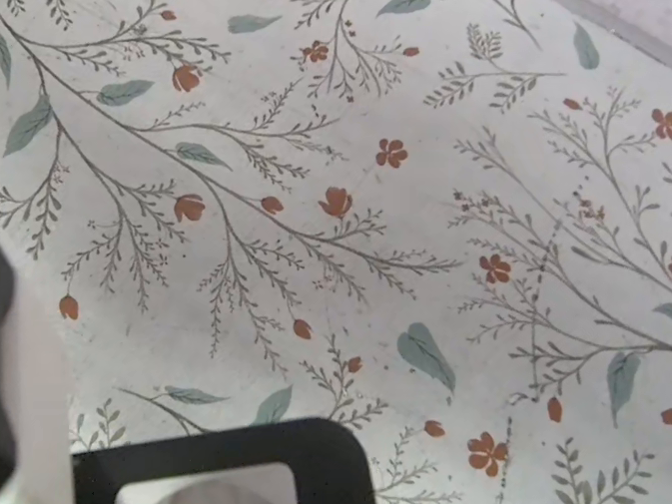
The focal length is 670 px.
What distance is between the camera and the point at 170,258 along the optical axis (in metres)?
0.322

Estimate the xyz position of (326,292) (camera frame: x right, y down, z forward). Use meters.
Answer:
(-0.007, 0.018, 0.327)

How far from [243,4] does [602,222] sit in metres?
0.221

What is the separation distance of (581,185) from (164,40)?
0.767 ft

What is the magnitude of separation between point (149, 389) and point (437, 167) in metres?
0.180

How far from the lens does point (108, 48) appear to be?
36.1cm

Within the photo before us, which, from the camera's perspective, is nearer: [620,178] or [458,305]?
[458,305]

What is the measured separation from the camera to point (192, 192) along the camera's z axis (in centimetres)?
33.6

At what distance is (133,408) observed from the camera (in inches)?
11.56

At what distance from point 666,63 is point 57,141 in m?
0.337

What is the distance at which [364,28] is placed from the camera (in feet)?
1.274

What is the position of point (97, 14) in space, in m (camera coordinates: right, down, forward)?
(-0.140, -0.130, 0.369)

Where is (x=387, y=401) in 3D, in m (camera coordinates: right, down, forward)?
(0.020, 0.062, 0.312)

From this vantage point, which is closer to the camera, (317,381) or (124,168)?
(317,381)

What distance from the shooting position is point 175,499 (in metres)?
0.087

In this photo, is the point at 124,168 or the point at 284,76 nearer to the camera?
the point at 124,168

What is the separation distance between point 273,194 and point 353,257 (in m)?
0.051

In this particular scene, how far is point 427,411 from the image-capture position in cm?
31.4

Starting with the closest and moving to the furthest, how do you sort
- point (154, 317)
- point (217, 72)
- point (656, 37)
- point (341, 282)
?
point (154, 317) < point (341, 282) < point (217, 72) < point (656, 37)

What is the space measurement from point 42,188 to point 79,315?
0.069 meters

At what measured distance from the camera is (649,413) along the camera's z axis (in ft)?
1.078

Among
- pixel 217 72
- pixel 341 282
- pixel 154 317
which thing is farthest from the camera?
pixel 217 72

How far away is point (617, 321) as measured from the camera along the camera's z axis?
343 mm
